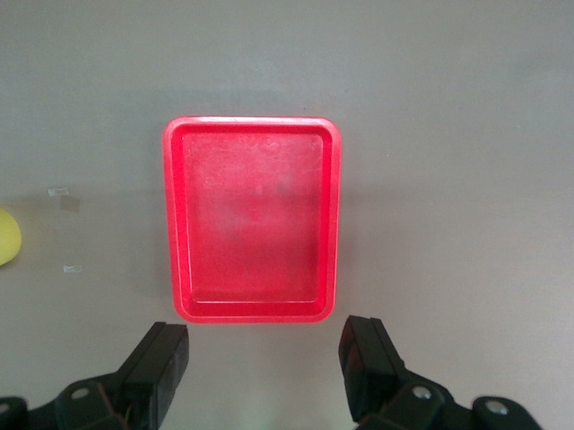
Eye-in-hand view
the surface at (16, 305) z-depth: 59.1 cm
the surface at (112, 30) to the surface at (16, 305) straight line: 48.1 cm
closer: the surface at (113, 311) or the surface at (382, 34): the surface at (382, 34)
